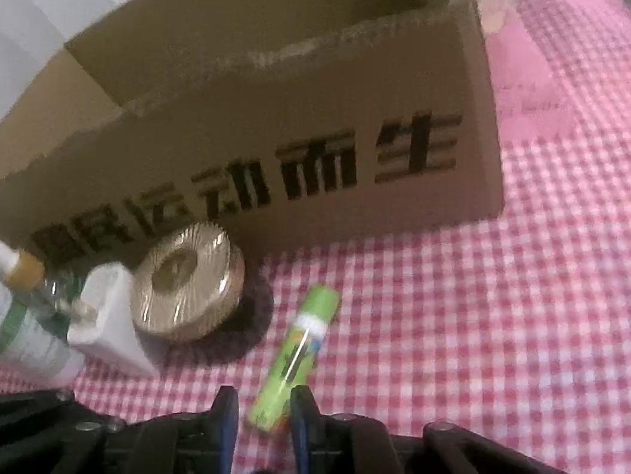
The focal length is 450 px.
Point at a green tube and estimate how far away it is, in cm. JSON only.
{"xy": [298, 354], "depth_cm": 18.0}
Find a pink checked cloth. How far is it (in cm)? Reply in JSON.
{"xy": [566, 360], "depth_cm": 13.5}
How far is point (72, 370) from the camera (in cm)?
25.1
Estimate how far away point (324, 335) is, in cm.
18.9
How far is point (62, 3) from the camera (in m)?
1.121
